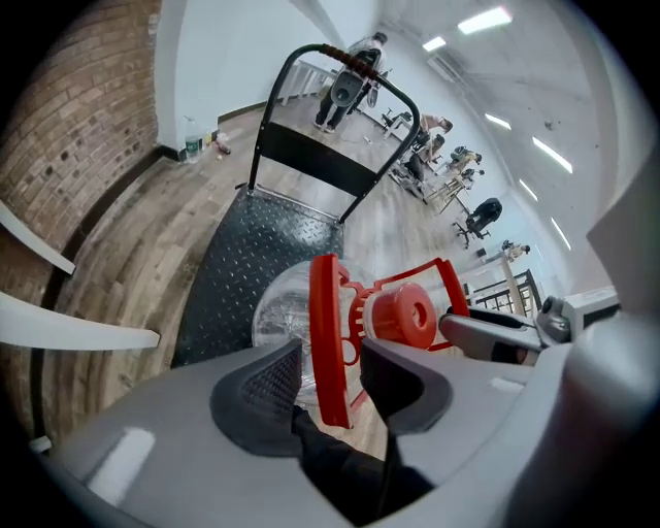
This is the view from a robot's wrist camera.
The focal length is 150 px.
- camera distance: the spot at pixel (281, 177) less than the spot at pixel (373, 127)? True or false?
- True.
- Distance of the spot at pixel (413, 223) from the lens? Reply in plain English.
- The depth is 1.77 metres.
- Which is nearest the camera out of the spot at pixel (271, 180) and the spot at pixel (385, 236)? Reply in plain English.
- I'd say the spot at pixel (271, 180).
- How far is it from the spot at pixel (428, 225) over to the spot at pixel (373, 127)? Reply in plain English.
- It's about 3.67 metres.
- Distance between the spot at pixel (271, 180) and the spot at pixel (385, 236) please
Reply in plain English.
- Close to 1.03 metres.
